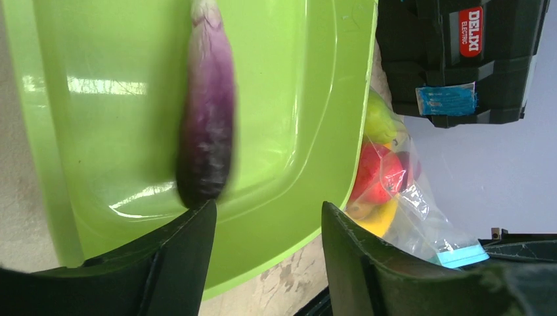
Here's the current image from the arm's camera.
> Which way, closer to the camera or farther from it, must the red apple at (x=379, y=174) be carried to arrive at the lime-green tray at (x=99, y=49)?
closer
> Is the red apple small enough across to fit between gripper fingers set to 0.038 m?
no
> hey, in this photo is the lime-green tray at (x=99, y=49) on the left or right side of the red apple?
left
> If the robot picked up the red apple, which way would it have to carry it in the image to reach the lime-green tray at (x=99, y=49), down or up?
up
